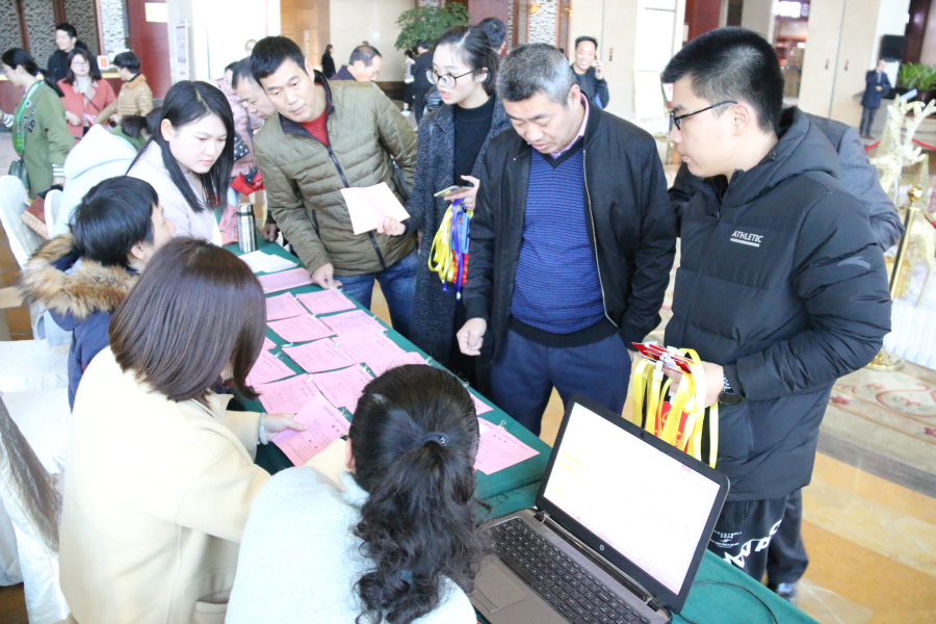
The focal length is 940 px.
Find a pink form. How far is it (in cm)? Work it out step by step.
Pixel: (315, 433)
Endpoints: (286, 455), (338, 410)
Apparent span = √((338 − 286)² + (455 − 410)²) = 69 px
Actual span ≈ 17.3 cm
Depth = focal length × actual span ÷ apparent span = 940 × 17.3 ÷ 69 = 235.7 cm
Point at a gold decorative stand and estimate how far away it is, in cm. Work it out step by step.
Pixel: (894, 280)
Endpoints: (882, 369), (915, 186)
Apparent span = √((915 − 882)² + (369 − 186)²) = 186 px
Actual span ≈ 86.1 cm
Depth = focal length × actual span ÷ apparent span = 940 × 86.1 ÷ 186 = 435.1 cm
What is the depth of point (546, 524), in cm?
205.9
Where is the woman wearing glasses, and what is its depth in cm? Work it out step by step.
Pixel: (446, 170)
Endpoints: (434, 357), (468, 26)
Apparent span = √((468 − 434)² + (357 − 26)²) = 333 px
Actual span ≈ 112.2 cm
Depth = focal length × actual span ÷ apparent span = 940 × 112.2 ÷ 333 = 316.7 cm
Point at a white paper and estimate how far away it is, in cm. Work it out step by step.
Pixel: (372, 206)
Endpoints: (345, 203), (406, 209)
Apparent span = √((406 − 345)² + (209 − 203)²) = 61 px
Actual span ≈ 20.6 cm
Depth = focal length × actual span ÷ apparent span = 940 × 20.6 ÷ 61 = 317.4 cm
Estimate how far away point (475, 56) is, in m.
2.963
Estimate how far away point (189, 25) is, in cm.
617.5
